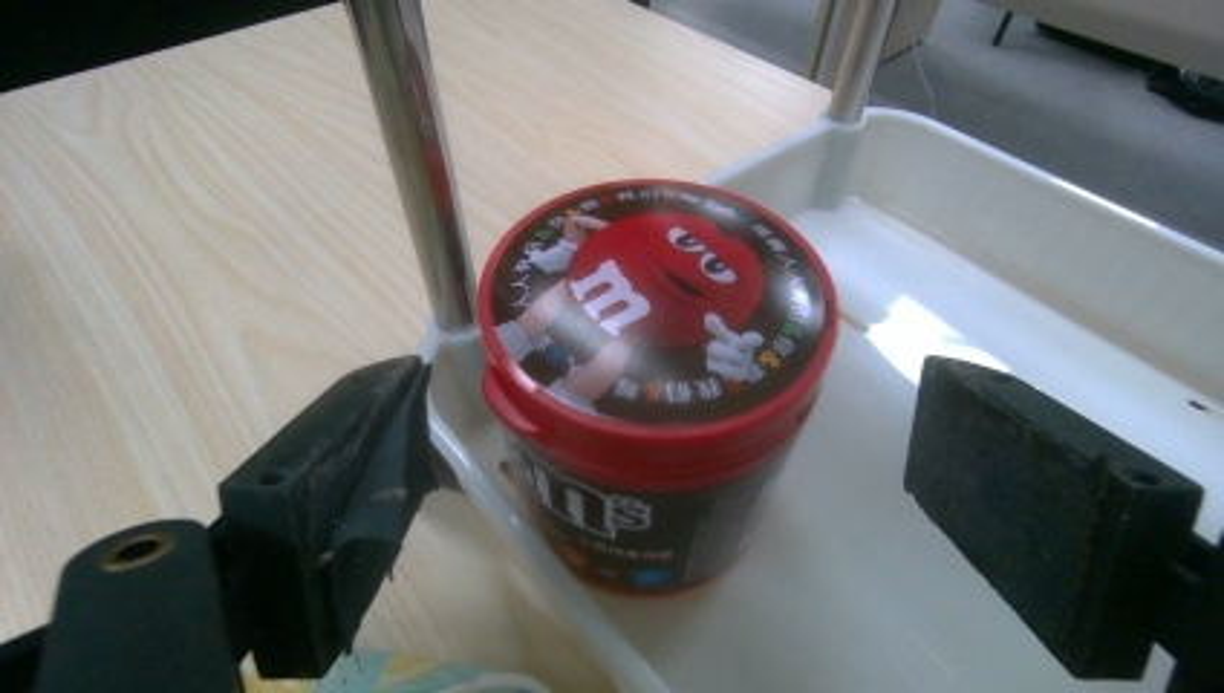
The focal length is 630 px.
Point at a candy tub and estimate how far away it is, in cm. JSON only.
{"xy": [659, 379], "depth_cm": 10.1}
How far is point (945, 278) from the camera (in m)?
0.230
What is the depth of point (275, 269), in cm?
28.0
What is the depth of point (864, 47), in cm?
20.6
